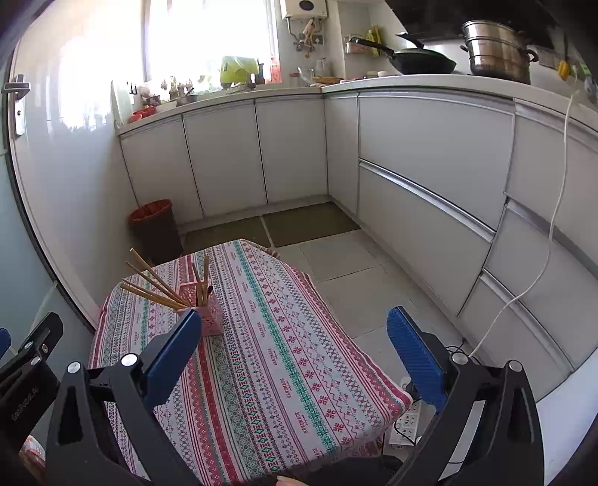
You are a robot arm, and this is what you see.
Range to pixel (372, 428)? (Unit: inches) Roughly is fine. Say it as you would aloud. Eleven inches
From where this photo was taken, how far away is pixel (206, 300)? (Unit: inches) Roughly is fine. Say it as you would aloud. Sixteen inches
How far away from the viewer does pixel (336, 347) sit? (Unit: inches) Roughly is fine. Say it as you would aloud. Sixteen inches
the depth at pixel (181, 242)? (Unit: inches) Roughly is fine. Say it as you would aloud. Fifty-two inches
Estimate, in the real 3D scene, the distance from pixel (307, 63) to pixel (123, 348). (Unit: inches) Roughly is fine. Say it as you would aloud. Eighty-one inches
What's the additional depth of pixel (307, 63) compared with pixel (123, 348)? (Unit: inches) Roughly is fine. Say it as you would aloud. Forty inches
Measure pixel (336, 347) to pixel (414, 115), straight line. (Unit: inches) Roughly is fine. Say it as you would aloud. Twenty-eight inches
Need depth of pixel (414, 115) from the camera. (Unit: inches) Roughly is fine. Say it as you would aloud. Twenty-three inches
